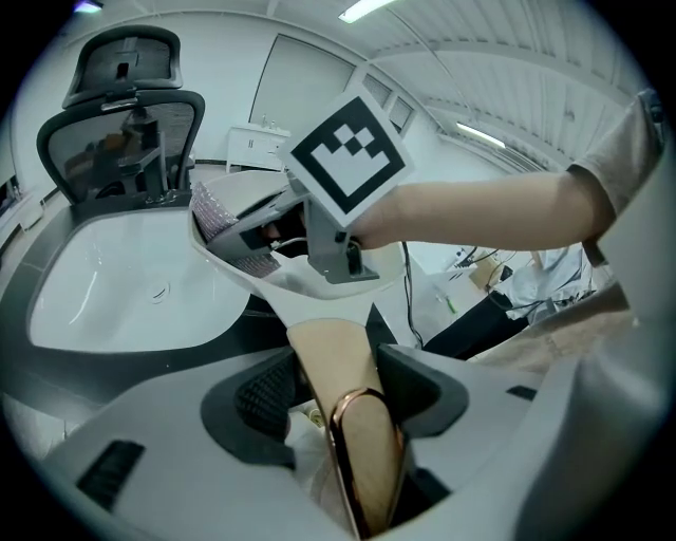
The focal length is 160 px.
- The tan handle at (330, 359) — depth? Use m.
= 0.081
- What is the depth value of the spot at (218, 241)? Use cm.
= 12.4
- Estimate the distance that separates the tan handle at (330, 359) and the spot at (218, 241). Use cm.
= 13.6
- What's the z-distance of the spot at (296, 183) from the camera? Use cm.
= 10.1
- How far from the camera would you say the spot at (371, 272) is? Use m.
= 0.174
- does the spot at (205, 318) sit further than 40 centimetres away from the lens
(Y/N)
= N
